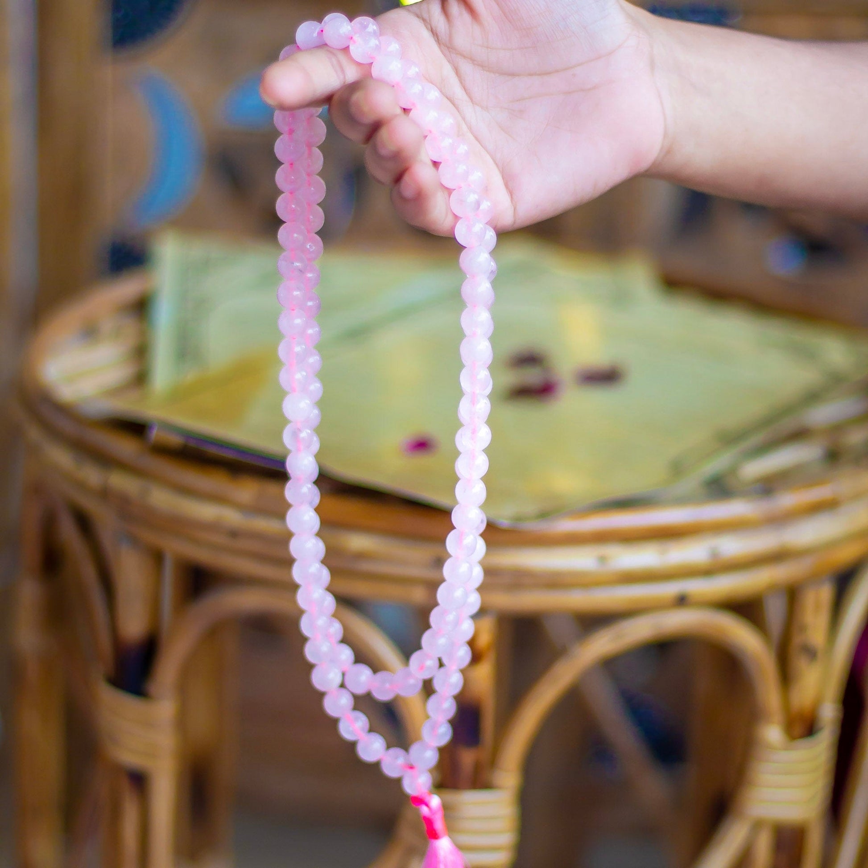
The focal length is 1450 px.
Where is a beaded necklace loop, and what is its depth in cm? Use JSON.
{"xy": [305, 419], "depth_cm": 44.3}
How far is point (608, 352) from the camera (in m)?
0.640
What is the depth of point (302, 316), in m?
0.439
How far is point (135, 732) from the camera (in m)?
0.520
